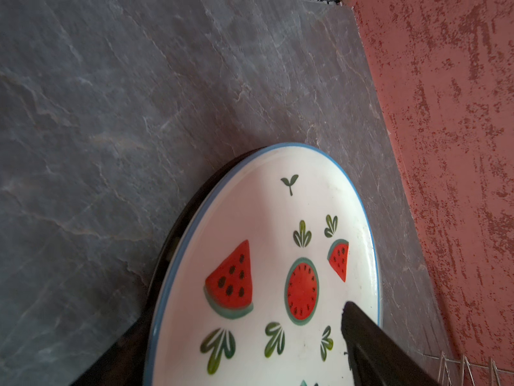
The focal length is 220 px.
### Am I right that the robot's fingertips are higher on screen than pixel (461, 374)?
yes

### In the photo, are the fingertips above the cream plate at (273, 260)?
no

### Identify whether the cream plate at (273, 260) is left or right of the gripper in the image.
right

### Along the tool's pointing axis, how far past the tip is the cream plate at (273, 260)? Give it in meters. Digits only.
0.046

